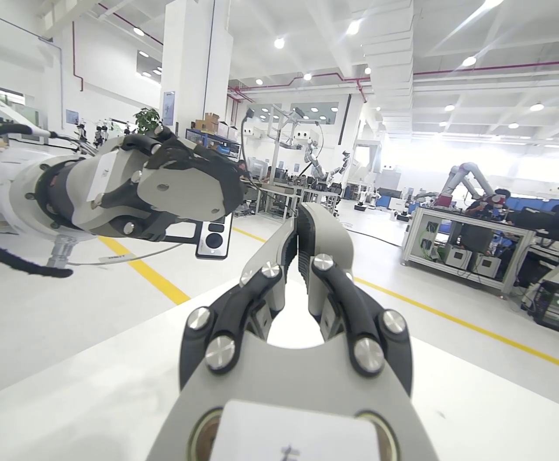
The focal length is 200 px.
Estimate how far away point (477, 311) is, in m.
2.03
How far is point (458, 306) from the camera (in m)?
2.06
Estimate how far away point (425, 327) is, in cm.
164.3
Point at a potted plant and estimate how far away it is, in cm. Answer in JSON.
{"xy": [147, 117], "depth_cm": 444.1}
